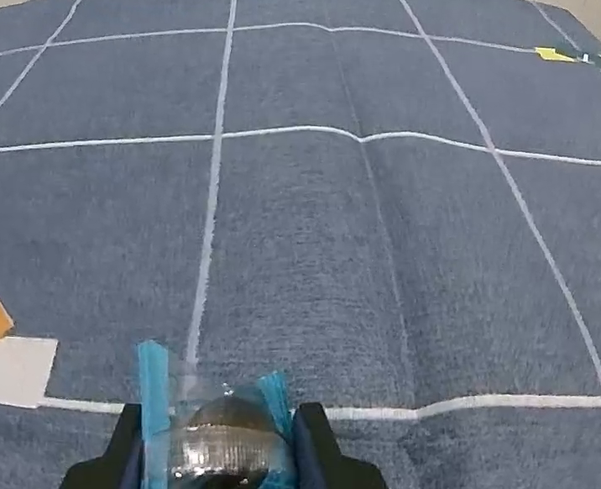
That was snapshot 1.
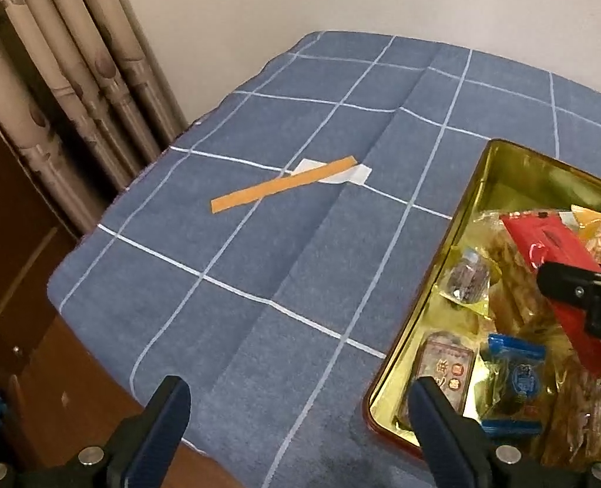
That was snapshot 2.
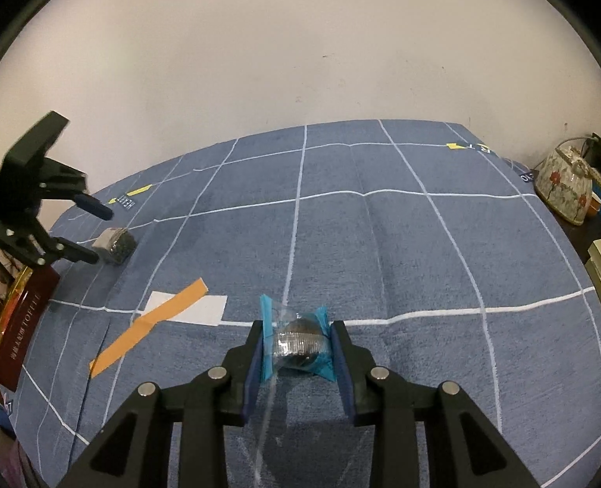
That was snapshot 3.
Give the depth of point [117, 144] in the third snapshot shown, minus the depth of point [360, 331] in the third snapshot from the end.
26.4 cm

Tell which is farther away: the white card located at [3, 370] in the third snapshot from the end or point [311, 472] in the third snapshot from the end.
The white card located at [3, 370] in the third snapshot from the end

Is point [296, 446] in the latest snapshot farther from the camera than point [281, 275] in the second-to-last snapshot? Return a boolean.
False

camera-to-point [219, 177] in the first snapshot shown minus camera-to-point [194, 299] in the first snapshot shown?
About 4.2 cm

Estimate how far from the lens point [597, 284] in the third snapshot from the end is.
About 16.6 cm

